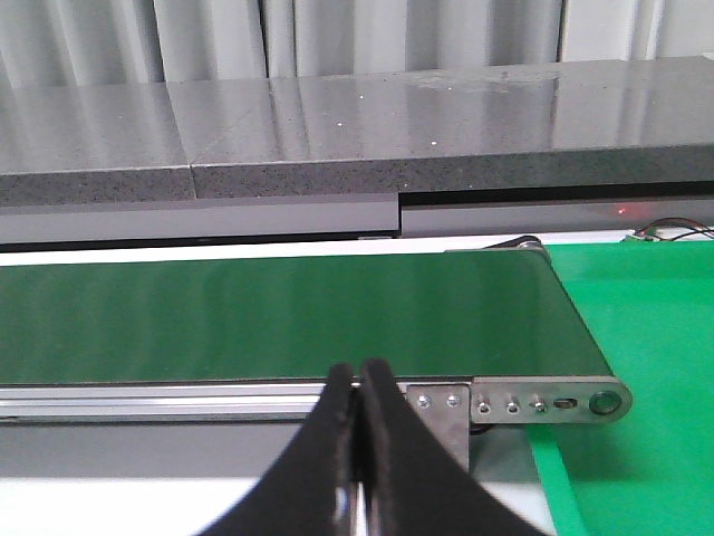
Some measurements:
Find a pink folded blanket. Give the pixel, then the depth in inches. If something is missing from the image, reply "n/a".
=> n/a
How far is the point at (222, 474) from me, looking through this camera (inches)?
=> About 13 in
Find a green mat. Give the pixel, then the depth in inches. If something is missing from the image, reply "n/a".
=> (636, 370), 15 in
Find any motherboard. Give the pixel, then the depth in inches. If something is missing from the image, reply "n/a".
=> n/a
